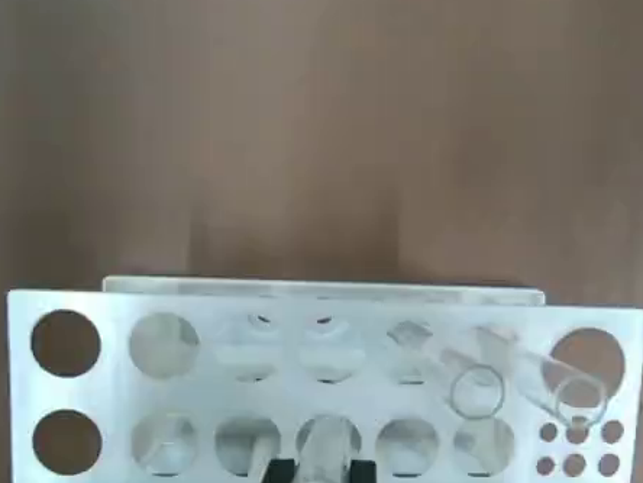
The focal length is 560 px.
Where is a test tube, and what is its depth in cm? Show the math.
Location: (569, 393)
Opposite edges: (527, 400), (548, 355)
Span in the image = sqrt((548 - 527)**2 + (400 - 355)**2) = 50 px
True span ~ 1.7 cm
Depth = focal length * true span / span in the image = 560 * 1.7 / 50 = 19.0 cm
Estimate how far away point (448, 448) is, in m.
0.195
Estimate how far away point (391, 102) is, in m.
0.277
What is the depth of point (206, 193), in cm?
27.4
